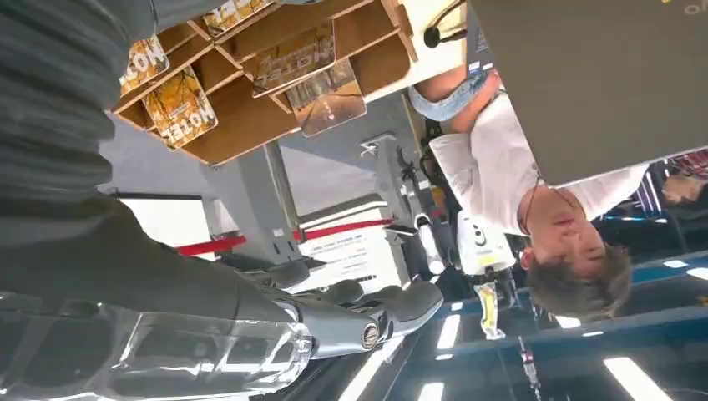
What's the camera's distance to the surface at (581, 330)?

~149.4 in

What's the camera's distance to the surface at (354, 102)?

~10.2 in

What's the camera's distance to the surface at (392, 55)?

~9.9 in

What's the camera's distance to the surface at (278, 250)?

~53.9 in

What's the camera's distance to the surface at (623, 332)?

~144.0 in

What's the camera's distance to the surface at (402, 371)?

~163.6 in

